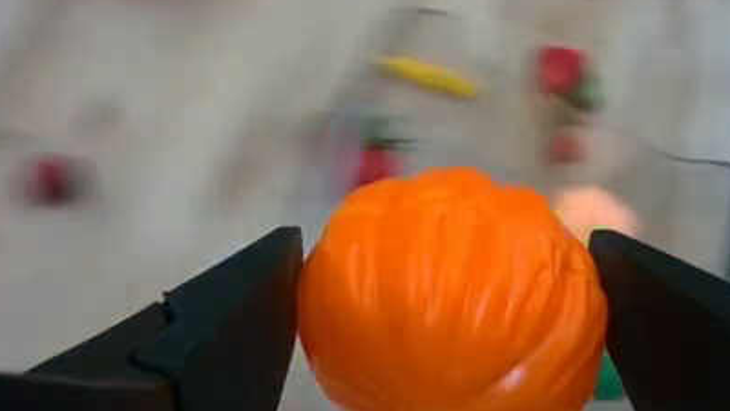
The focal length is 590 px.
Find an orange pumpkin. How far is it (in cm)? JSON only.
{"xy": [455, 305], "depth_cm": 8.7}
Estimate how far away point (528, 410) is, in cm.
8.8
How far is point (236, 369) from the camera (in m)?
0.07
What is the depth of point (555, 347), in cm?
8.9
